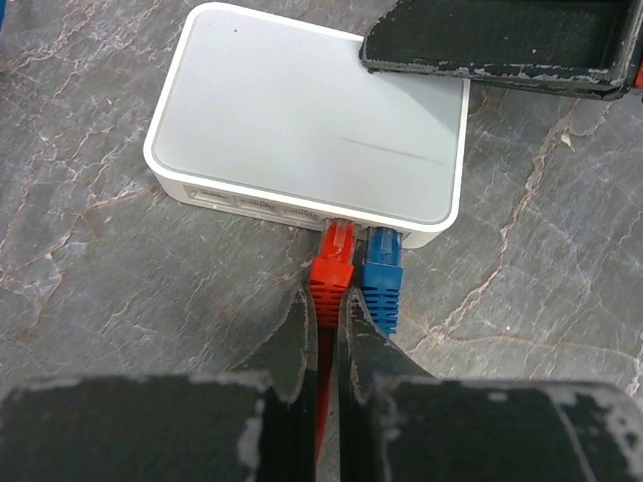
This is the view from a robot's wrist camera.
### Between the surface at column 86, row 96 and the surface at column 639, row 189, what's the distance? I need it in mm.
226

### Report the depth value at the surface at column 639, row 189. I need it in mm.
179

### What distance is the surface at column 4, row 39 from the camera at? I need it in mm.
167

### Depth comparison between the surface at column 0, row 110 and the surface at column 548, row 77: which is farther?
surface at column 0, row 110

